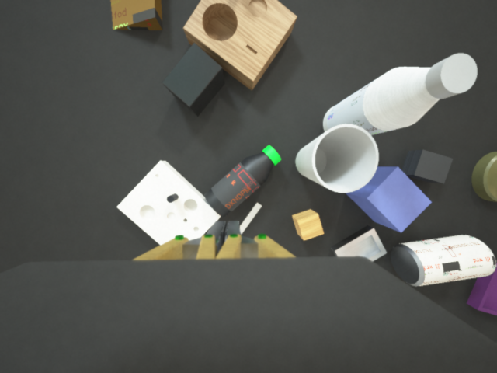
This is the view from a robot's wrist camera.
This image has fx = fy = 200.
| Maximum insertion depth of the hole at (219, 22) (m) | 0.026 |
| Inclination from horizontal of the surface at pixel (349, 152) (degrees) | 84 |
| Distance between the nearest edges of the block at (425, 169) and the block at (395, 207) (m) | 0.027 |
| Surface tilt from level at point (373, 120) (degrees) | 90 |
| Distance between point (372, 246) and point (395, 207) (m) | 0.096 |
